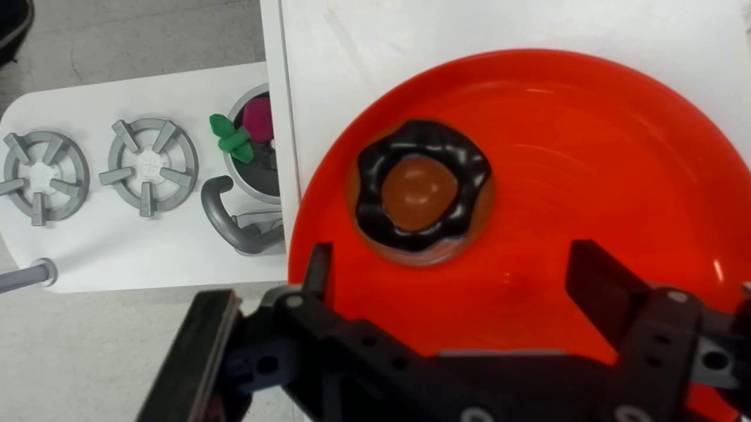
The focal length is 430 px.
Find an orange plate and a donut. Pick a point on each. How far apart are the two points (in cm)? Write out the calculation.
Orange plate: pixel (598, 188), depth ~ 17.8 cm
Donut: pixel (419, 193), depth ~ 16.7 cm
Offset across the image ~ 7.5 cm
Depth offset = 17.8 - 16.7 = 1.1 cm
Distance = sqrt(offset across the image**2 + depth offset**2) = sqrt(7.5**2 + 1.1**2) = 7.6 cm
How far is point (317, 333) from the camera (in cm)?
9.9
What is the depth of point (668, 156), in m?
0.169
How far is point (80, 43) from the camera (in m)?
1.092
